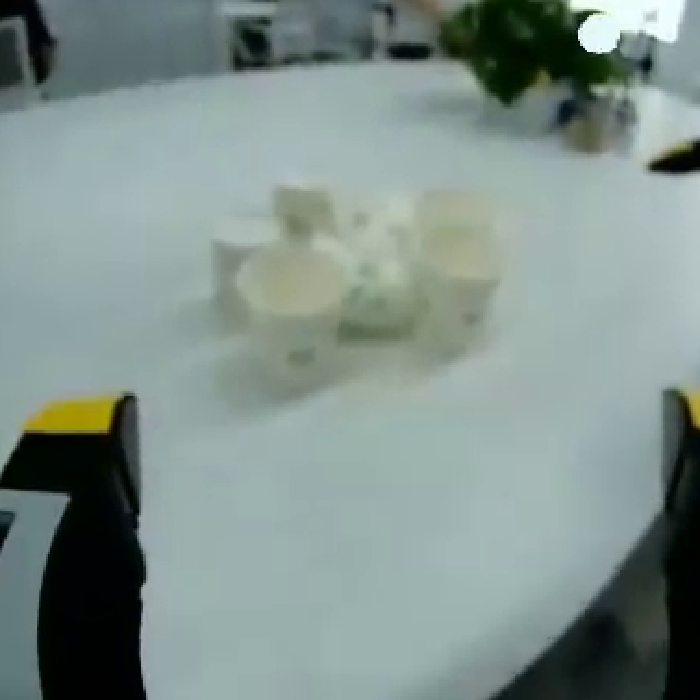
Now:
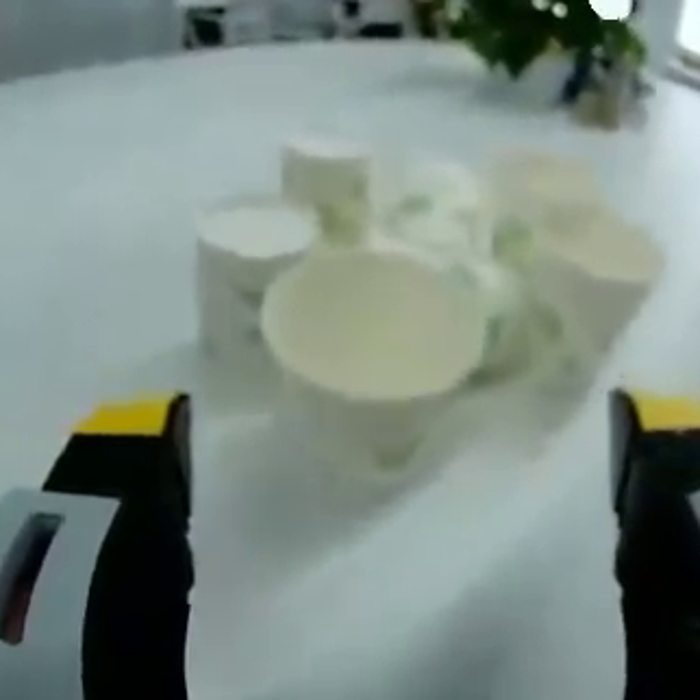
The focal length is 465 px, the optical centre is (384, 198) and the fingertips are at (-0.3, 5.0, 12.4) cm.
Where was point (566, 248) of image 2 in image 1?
[438, 256]
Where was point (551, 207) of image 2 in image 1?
[447, 226]
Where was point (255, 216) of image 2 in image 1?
[243, 222]
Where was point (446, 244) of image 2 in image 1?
[374, 248]
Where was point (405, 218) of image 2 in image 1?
[354, 228]
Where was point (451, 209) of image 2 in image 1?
[383, 224]
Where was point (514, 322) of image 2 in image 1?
[400, 301]
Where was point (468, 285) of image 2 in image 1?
[365, 275]
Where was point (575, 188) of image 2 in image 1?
[476, 213]
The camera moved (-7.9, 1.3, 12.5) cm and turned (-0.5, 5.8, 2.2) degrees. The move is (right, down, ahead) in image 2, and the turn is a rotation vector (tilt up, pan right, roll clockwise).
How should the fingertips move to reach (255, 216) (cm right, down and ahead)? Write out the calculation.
In image 1: (243, 222)
Lens distortion: too large to triangulate
Depth by eye ≈ 19.3 cm
Right of the camera ≈ -5.5 cm
Down from the camera ≈ 0.7 cm
From the fingertips = (right, down, depth) - fingertips = (-5.5, 0.7, 19.3) - (-0.3, 5.0, 12.4) = (-5.2, -4.3, 6.9) cm
Would the fingertips close on that exact spot? no
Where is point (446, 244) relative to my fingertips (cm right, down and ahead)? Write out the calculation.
In image 1: (374, 248)
Lens distortion: small
Corrected for the turn = (374, 248) rotated by (0.5, -5.8, -2.2) degrees = (329, 245)
Disparity in x = 329 - 446 = -117 px
Pixels from centre = 329 - 384 = -55 px
Depth = (focal length × move right - pixels from centre × move ahead) / disparity = (465 × (-7.9) - (-55) × 12.5) / (-117) = (-3673.5 - (-687.5)) / (-117) = -2986 / (-117) = 25.5 cm
Right of the camera = (x - centre x) × depth / focal length = (446 - 384) × 25.5 / 465 = 3.4 cm
Down from the camera = (y - centre y) × depth / focal length = (244 - 198) × 25.5 / 465 = 2.5 cm
From the fingertips = (right, down, depth) - fingertips = (3.4, 2.5, 25.5) - (-0.3, 5.0, 12.4) = (3.7, -2.5, 13.1) cm
Would the fingertips close on that exact spot? no
